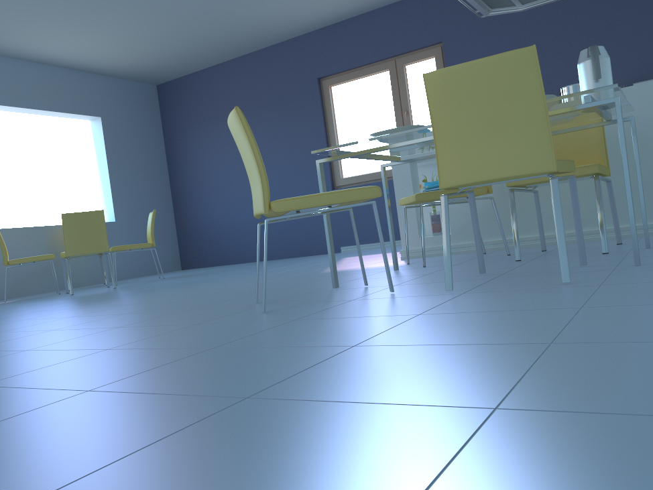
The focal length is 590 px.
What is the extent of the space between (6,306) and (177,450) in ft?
14.7

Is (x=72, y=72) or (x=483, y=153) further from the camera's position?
(x=72, y=72)

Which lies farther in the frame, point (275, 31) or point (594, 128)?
point (275, 31)

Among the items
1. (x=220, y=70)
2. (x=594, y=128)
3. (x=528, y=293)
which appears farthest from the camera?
(x=220, y=70)

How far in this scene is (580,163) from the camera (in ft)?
9.42

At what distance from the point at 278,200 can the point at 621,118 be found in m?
1.15

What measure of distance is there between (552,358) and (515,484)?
450 millimetres

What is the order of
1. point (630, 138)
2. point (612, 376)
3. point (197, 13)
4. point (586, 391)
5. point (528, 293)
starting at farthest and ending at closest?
point (197, 13), point (630, 138), point (528, 293), point (612, 376), point (586, 391)

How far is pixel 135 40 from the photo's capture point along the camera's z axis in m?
6.21

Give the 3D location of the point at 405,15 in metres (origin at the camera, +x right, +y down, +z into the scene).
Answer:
(0.80, -2.35, 6.08)

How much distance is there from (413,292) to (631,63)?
4185 millimetres

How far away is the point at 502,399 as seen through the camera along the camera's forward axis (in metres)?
0.76

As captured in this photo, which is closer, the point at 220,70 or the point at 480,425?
the point at 480,425

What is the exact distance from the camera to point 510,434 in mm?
636

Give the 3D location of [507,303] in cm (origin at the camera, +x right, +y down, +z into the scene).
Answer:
(46, 15, 152)

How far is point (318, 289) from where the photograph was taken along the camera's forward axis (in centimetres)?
257

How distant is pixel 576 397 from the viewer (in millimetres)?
726

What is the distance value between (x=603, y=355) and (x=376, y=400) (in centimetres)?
36

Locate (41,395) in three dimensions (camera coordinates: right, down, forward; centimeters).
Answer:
(-55, 29, 115)

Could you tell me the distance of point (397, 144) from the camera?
234 cm

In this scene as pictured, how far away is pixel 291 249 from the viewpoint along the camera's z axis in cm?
705

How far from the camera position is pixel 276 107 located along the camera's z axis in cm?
698

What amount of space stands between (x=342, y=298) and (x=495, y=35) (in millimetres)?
4409
